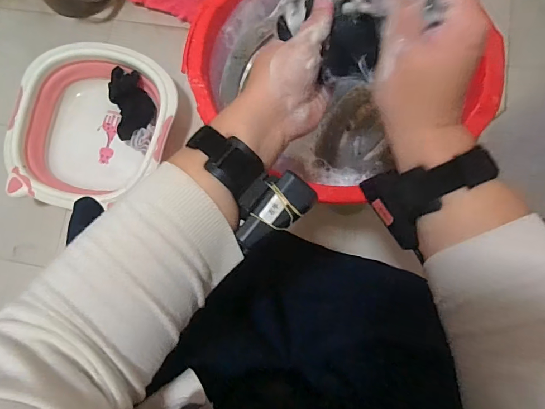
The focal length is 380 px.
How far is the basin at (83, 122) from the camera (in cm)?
80.3
